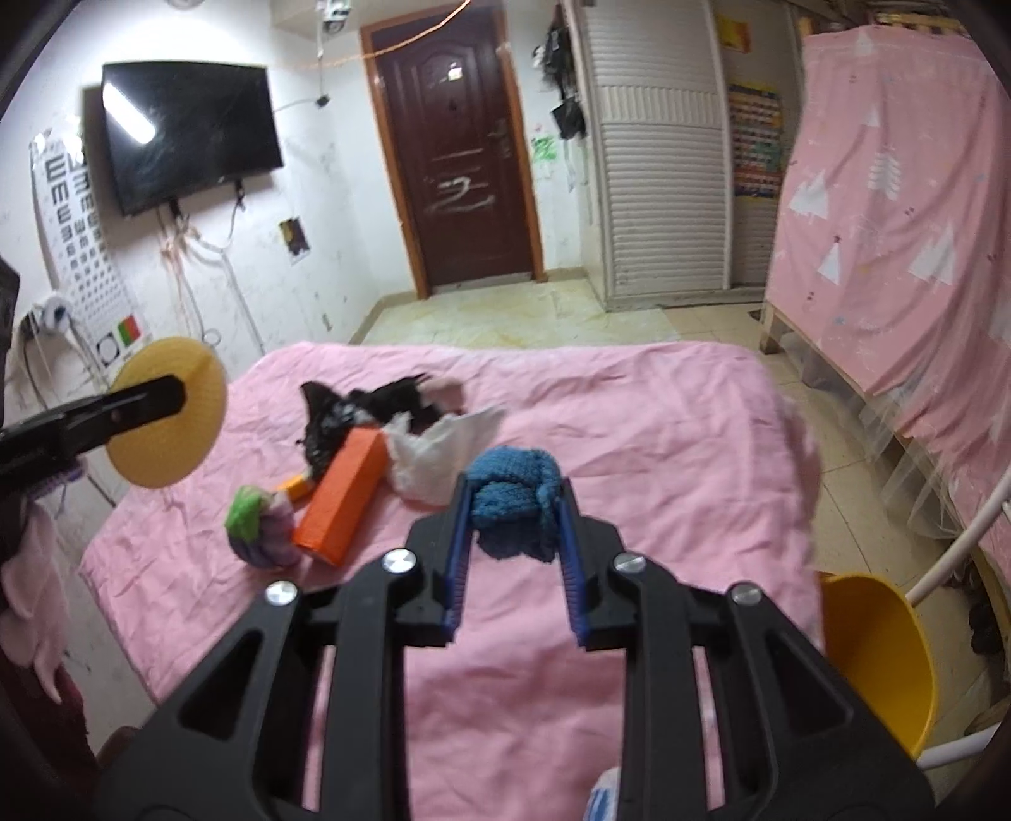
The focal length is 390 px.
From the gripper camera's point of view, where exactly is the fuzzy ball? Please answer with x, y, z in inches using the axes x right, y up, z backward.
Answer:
(-5.5, -2.8, -6.9)
